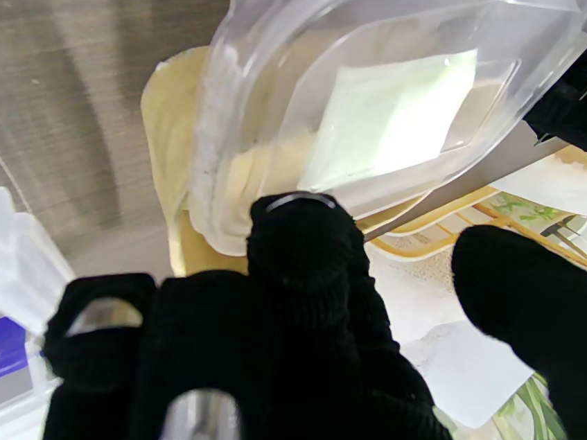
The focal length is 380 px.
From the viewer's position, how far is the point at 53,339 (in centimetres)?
6.2

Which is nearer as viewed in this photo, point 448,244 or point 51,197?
point 51,197

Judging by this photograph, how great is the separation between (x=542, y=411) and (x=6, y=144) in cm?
46.2

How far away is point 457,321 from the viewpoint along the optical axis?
1.398 ft

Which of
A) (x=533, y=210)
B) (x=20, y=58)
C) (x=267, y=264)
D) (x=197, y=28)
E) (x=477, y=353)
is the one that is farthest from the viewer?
(x=533, y=210)

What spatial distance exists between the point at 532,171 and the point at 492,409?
43.0 cm

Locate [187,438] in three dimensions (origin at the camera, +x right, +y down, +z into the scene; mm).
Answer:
(-14, 28, 49)

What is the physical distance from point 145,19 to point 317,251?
10.1 cm

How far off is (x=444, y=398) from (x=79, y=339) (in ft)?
1.24

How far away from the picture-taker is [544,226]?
1.840 feet

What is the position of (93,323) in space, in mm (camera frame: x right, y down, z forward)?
(-34, 17, 62)

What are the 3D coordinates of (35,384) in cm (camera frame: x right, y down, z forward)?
(-10.9, 7.0, 15.5)

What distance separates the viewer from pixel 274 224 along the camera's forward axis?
0.07 meters

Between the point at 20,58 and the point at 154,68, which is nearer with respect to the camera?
the point at 20,58

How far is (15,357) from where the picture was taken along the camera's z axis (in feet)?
0.52

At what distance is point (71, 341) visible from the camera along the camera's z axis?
0.198 feet

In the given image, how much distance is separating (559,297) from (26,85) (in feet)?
0.48

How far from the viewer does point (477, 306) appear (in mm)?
74

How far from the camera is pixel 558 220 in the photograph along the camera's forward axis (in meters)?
0.58

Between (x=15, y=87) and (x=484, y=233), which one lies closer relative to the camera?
(x=484, y=233)

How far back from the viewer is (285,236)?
0.225ft

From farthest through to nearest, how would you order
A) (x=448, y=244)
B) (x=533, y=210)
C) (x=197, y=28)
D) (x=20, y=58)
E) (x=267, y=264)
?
(x=533, y=210) → (x=448, y=244) → (x=197, y=28) → (x=20, y=58) → (x=267, y=264)

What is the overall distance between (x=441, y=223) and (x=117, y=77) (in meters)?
0.48
